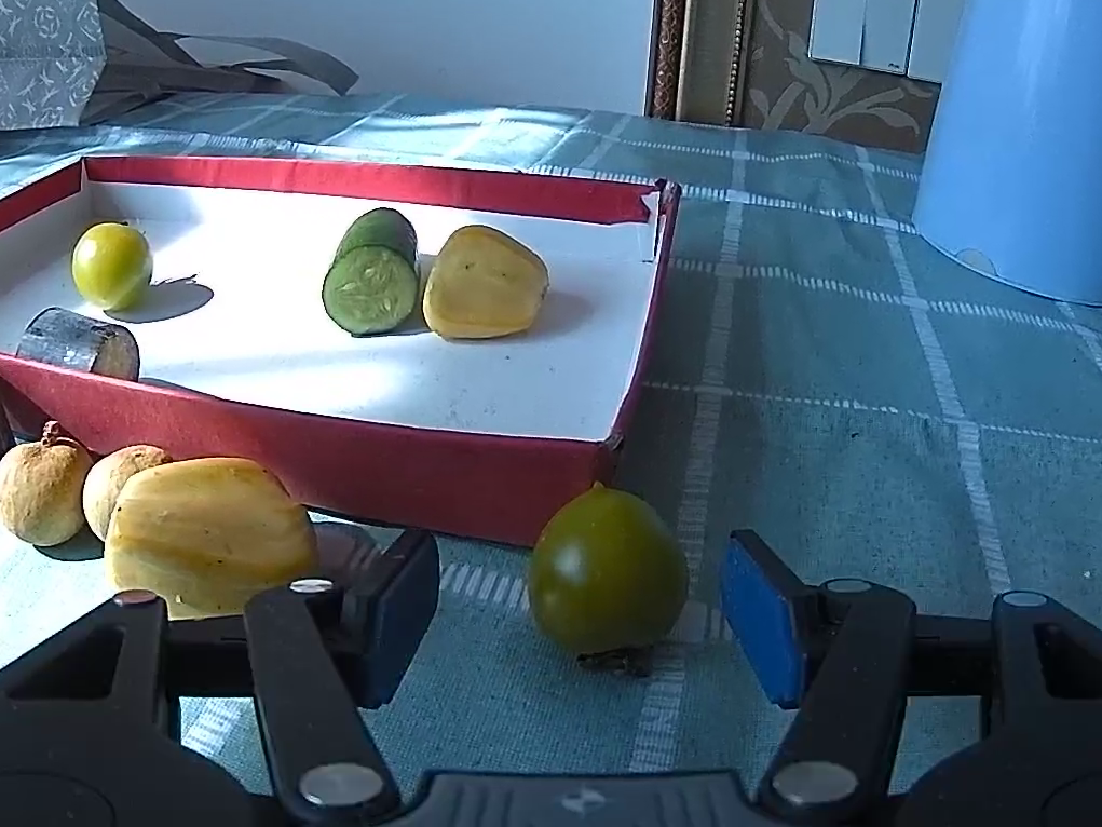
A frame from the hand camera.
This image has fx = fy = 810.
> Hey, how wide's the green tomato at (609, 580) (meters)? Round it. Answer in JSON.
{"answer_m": 0.04}
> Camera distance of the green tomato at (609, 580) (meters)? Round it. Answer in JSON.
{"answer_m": 0.16}
